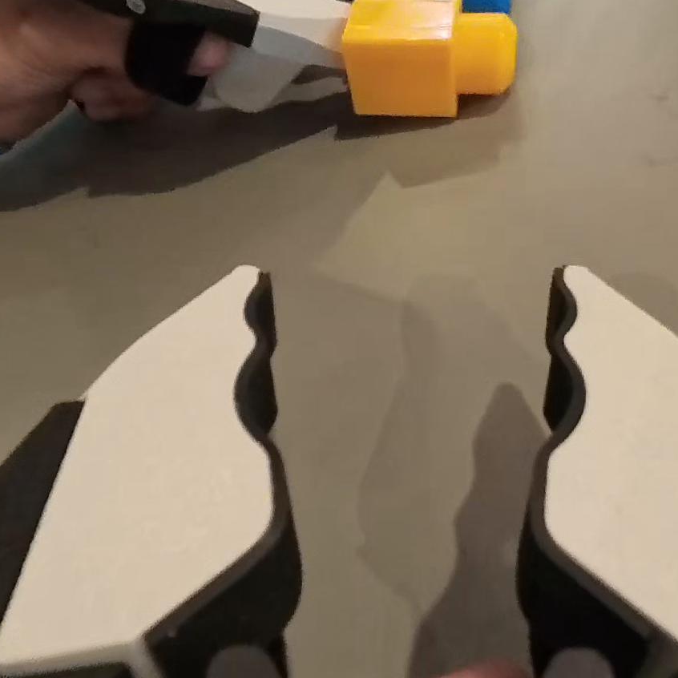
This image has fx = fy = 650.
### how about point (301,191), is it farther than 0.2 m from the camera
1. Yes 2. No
1

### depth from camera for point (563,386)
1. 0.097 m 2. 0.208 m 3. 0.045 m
1

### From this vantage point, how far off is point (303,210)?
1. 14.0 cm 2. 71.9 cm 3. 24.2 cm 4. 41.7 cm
3

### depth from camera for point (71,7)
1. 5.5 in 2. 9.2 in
2

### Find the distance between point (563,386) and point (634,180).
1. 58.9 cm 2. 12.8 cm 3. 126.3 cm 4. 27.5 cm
2

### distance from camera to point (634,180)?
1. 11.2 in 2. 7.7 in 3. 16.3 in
2

